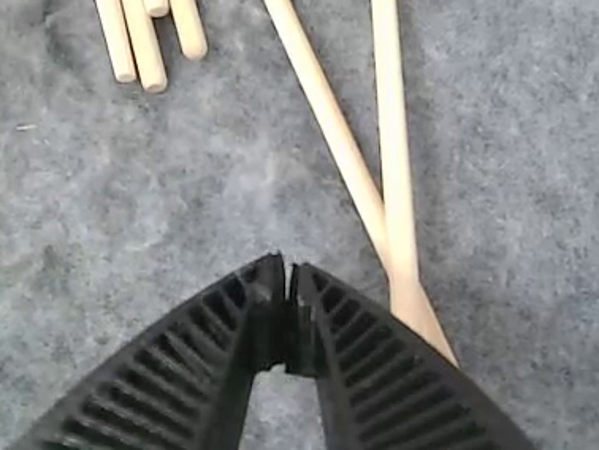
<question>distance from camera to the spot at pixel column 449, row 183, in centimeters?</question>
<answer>15.3</answer>
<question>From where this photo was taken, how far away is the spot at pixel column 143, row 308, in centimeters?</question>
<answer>15.4</answer>
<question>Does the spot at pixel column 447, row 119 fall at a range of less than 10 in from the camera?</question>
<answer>Yep</answer>
